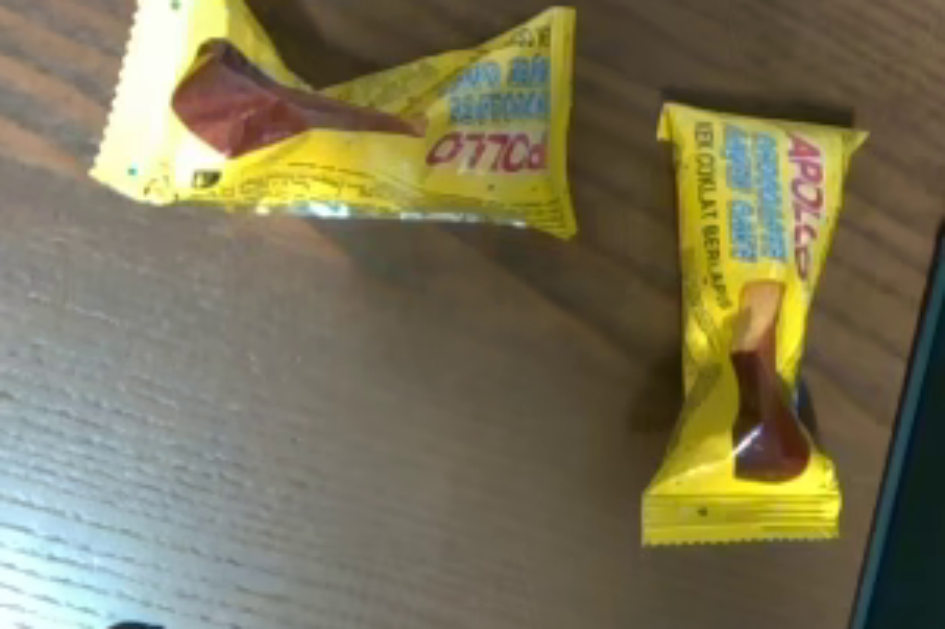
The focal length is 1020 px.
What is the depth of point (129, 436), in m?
0.230
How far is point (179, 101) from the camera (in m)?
0.199
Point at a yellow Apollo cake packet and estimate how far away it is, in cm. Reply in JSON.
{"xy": [423, 142], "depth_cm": 21.0}
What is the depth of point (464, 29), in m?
0.248
